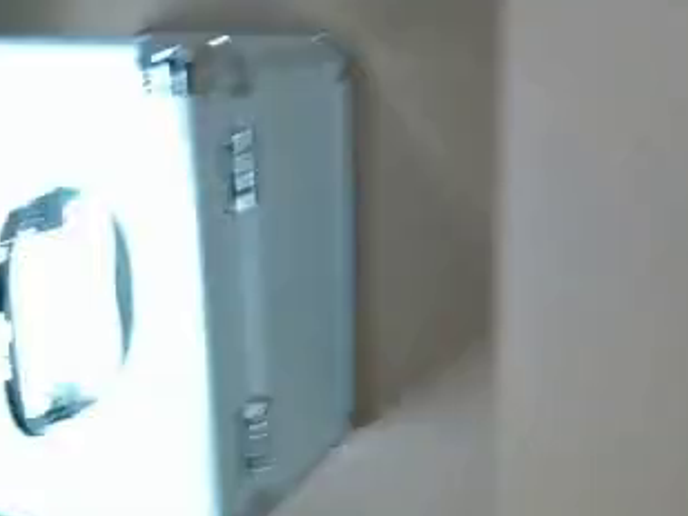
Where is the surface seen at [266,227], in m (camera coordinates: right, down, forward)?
(-0.037, -0.015, 0.435)

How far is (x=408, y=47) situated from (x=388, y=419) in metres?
0.229

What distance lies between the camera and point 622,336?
1.529 ft

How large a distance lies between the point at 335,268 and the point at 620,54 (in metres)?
0.201

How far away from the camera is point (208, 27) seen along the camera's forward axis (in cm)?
53.6

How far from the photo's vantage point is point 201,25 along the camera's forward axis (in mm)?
538

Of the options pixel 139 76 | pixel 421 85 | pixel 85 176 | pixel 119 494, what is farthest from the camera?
pixel 421 85

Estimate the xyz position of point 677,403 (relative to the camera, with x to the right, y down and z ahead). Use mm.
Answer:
(186, 82, 461)

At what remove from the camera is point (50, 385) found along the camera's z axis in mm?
436

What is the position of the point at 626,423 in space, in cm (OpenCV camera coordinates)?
(16.2, 9.5, 47.7)

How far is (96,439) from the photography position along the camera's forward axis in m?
0.438

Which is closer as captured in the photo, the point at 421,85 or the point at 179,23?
the point at 421,85

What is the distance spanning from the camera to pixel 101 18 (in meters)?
0.571

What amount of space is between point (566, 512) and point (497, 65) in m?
0.268

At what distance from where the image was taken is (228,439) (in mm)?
422

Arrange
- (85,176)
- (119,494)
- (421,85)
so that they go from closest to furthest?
(85,176)
(119,494)
(421,85)

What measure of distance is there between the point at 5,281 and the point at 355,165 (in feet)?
0.665

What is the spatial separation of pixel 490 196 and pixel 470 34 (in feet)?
0.297

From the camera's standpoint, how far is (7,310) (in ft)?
1.330

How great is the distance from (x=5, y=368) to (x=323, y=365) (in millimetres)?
170

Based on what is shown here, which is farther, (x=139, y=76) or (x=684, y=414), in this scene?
(x=684, y=414)

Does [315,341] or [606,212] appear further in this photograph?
[315,341]

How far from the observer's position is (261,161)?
1.399 ft
